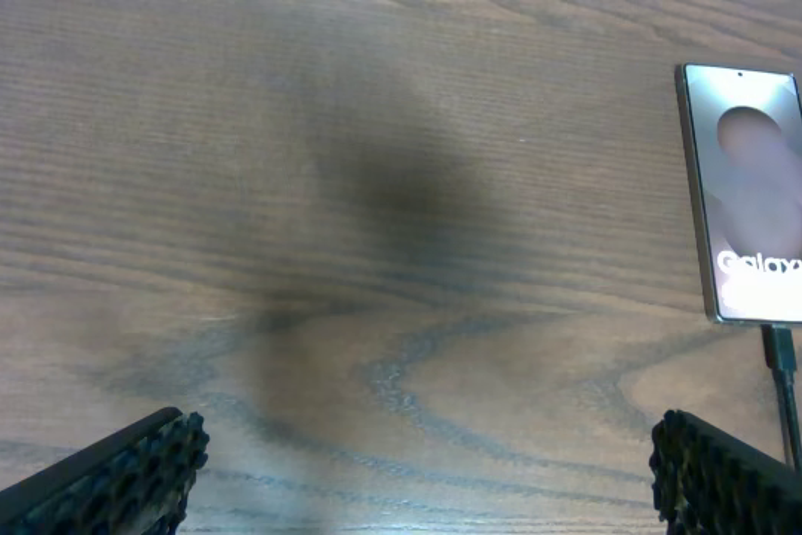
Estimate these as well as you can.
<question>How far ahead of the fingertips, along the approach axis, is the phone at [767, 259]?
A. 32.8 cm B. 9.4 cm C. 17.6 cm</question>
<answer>C. 17.6 cm</answer>
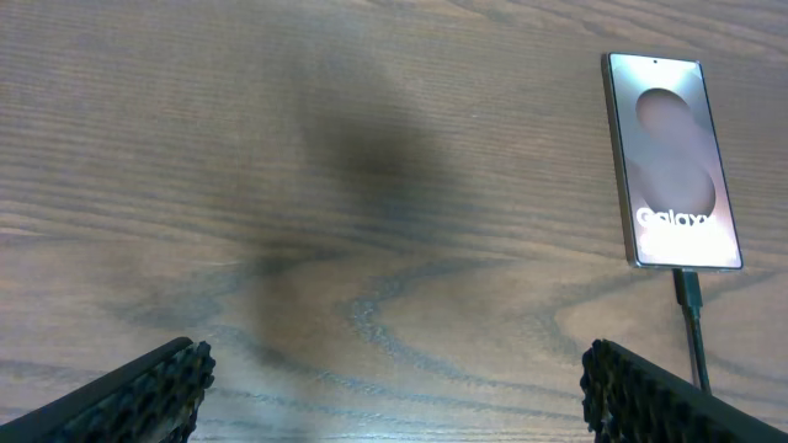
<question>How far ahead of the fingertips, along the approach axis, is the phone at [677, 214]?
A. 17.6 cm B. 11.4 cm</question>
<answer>A. 17.6 cm</answer>
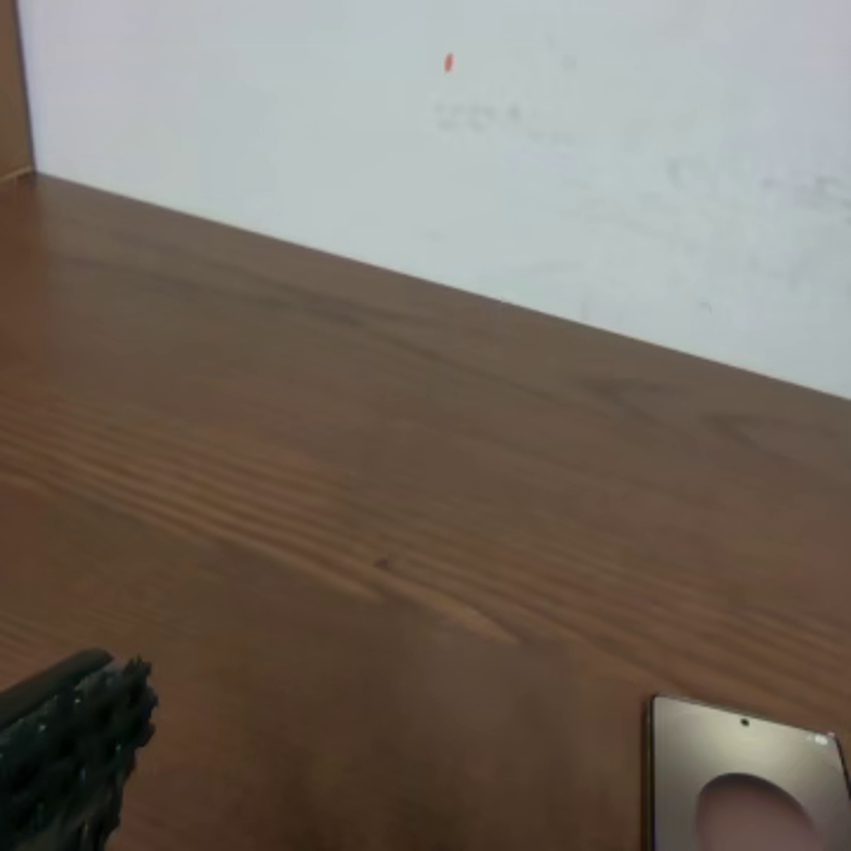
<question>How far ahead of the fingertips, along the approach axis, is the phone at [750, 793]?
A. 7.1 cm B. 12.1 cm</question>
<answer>B. 12.1 cm</answer>
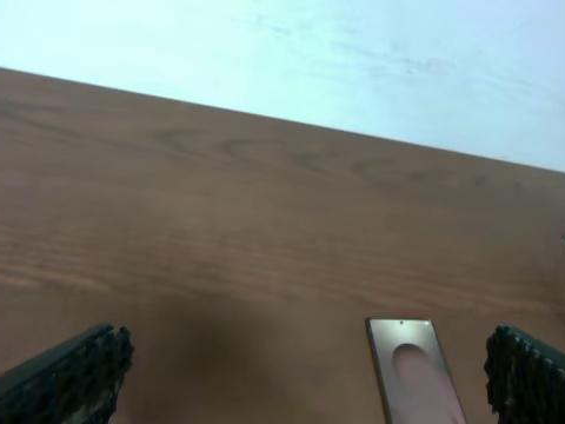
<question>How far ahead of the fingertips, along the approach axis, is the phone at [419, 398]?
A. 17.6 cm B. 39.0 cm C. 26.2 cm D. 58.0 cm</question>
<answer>A. 17.6 cm</answer>
